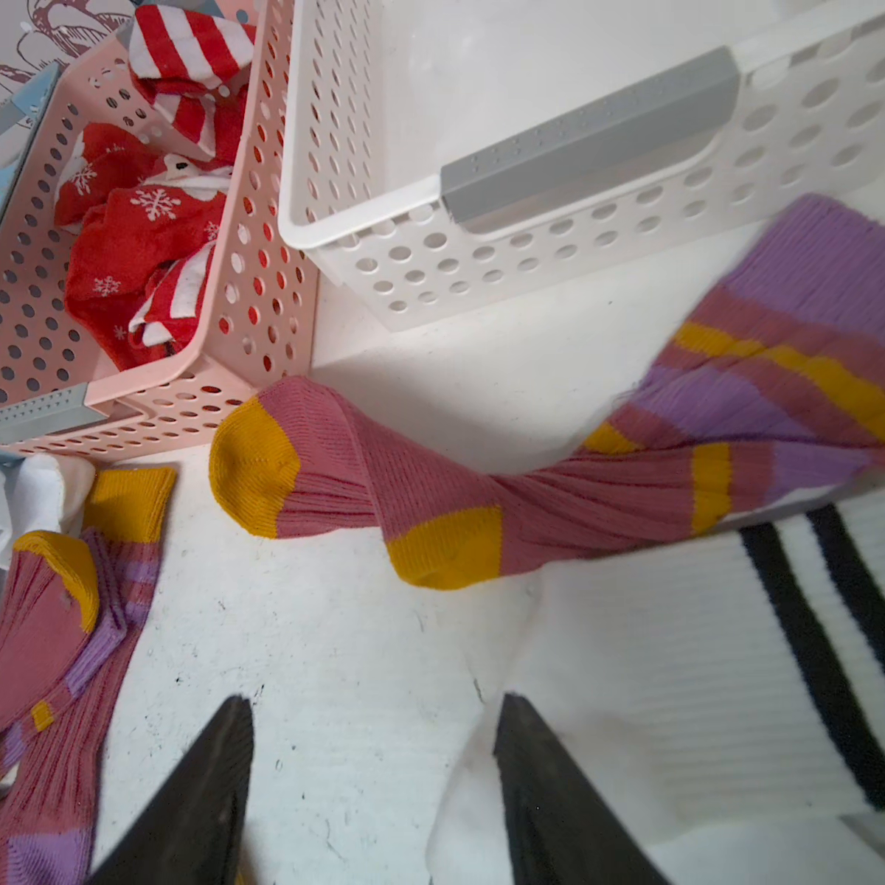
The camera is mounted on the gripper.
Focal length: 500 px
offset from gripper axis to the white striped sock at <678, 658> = 10 centimeters to the right and 4 centimeters down.
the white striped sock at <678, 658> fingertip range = 12 centimeters.
